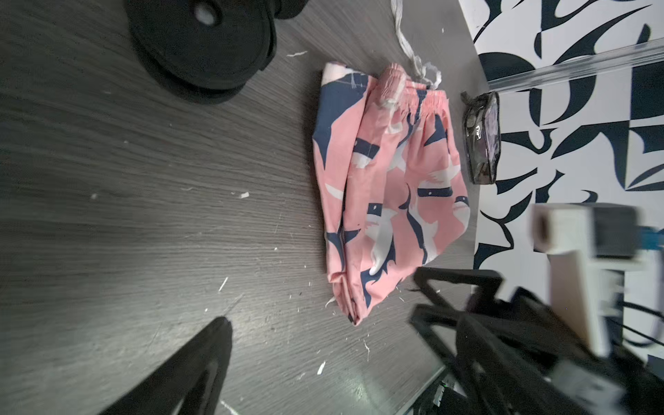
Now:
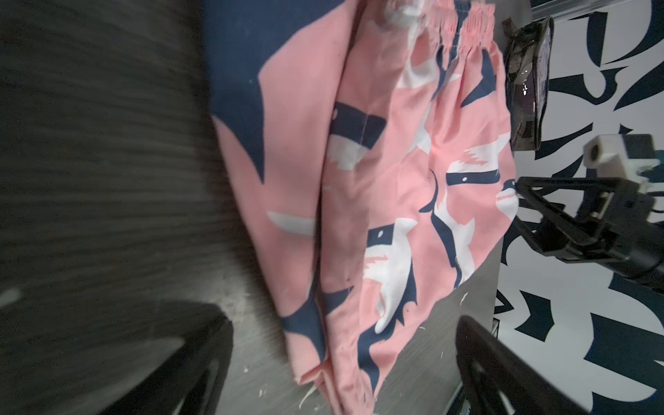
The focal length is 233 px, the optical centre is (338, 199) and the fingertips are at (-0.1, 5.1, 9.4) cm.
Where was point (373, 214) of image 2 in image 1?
[371, 194]
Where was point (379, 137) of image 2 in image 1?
[376, 154]
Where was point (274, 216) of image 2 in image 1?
[327, 186]
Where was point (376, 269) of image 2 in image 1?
[371, 230]
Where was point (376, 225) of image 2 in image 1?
[373, 201]
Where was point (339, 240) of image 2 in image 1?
[354, 203]
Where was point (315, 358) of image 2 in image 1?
[339, 265]
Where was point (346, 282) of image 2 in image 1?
[357, 226]
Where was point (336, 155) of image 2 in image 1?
[355, 161]
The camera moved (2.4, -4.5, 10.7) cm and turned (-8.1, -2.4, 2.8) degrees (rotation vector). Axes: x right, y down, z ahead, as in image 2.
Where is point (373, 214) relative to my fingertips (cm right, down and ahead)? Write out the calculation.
Same point in image 1: (371, 194)
Lens distortion: small
Corrected for the turn = (371, 194) rotated by (8.1, 2.4, -2.8) degrees = (380, 159)
Disparity in y = 159 − 214 = -55 px
Pixels from centre = 159 − 199 = -40 px
Depth = (focal length × move down − pixels from centre × move ahead) ÷ disparity = (233 × (-4.5) − (-40) × 10.7) ÷ (-55) = (-1048.5 − (-428)) ÷ (-55) = -620.5 ÷ (-55) = 11.3 cm
Right of the camera = (x − centre x) × depth ÷ focal length = (373 − 338) × 11.3 ÷ 233 = 1.7 cm
Down from the camera = (y − centre y) × depth ÷ focal length = (214 − 199) × 11.3 ÷ 233 = 0.7 cm
From the fingertips = (right, down, depth) − fingertips = (1.7, 0.7, 11.3) − (-0.1, 5.1, 9.4) = (1.8, -4.4, 1.9) cm
Between the fingers? no
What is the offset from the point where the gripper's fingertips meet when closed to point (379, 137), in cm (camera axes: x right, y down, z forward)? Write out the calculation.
Same point in image 1: (376, 154)
Lens distortion: small, but non-square pixels can throw off triangulation
Depth ≈ 9.9 cm
Right of the camera ≈ 1.8 cm
Down from the camera ≈ -2.5 cm
From the fingertips = (right, down, depth) − fingertips = (1.8, -2.5, 9.9) − (-0.1, 5.1, 9.4) = (1.9, -7.6, 0.5) cm
Between the fingers? no
